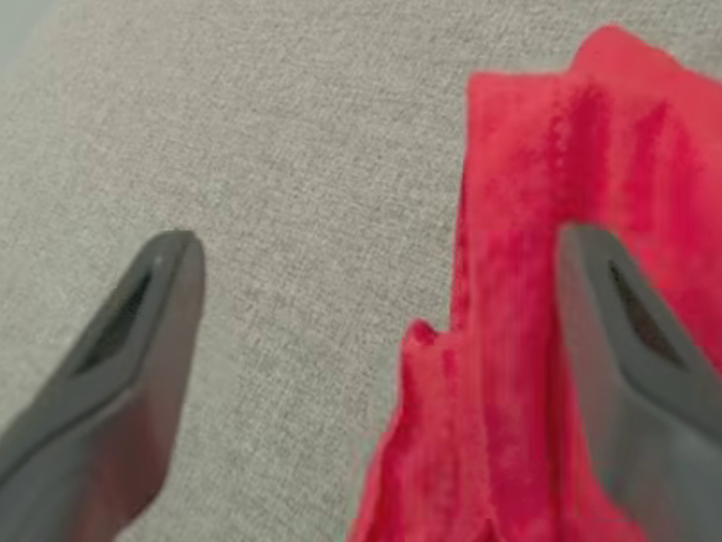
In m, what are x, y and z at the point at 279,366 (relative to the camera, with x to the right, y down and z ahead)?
(-0.020, 0.023, 0.221)

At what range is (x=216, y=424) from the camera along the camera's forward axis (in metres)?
0.226

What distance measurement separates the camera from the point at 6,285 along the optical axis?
329 mm

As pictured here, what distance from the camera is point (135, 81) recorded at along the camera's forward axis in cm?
34.0

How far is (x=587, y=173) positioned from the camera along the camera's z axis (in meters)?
0.135

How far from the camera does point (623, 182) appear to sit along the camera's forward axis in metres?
0.131

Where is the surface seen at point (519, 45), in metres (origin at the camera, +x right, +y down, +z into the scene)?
(0.040, -0.056, 0.220)

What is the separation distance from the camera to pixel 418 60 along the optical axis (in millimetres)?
240

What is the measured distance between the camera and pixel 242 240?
252 mm

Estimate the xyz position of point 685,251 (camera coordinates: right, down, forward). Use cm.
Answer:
(4.3, -0.3, 12.0)

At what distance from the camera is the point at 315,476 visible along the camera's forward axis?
0.200 m

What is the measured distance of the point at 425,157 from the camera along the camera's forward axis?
0.221m
